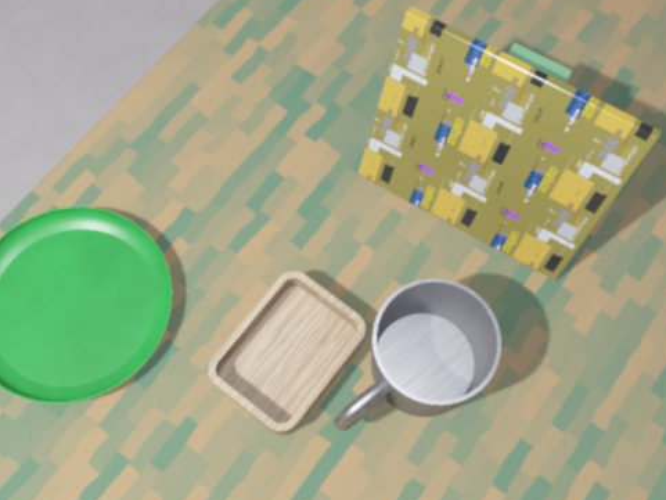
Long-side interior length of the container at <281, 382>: 89mm
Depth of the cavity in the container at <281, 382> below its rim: 20mm
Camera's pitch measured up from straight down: 20°
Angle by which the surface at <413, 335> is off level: 0°
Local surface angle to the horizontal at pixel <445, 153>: 72°
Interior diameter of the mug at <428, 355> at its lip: 78mm
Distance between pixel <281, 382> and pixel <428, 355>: 108mm
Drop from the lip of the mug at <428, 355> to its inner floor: 67mm
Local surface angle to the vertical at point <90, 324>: 90°
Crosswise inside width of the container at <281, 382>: 64mm
